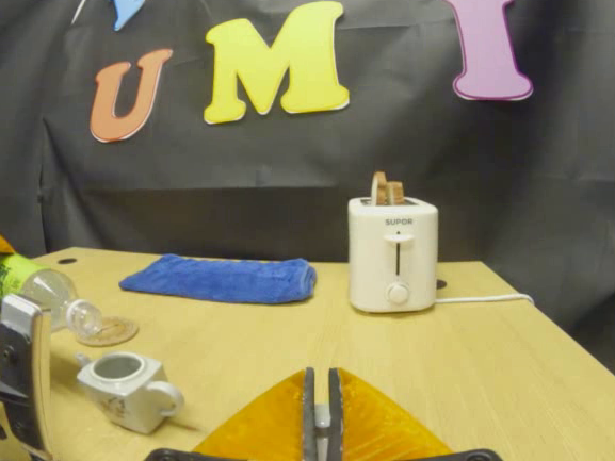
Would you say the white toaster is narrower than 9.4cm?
no
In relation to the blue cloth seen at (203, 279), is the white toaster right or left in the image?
right
